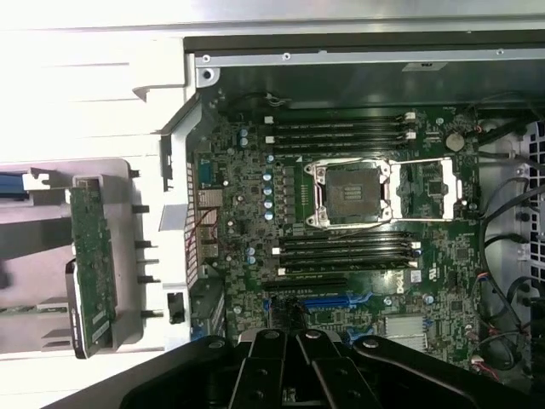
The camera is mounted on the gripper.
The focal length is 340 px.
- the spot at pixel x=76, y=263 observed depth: 29.9cm
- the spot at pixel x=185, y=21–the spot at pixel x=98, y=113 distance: 14.0cm
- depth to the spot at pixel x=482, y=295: 37.7cm
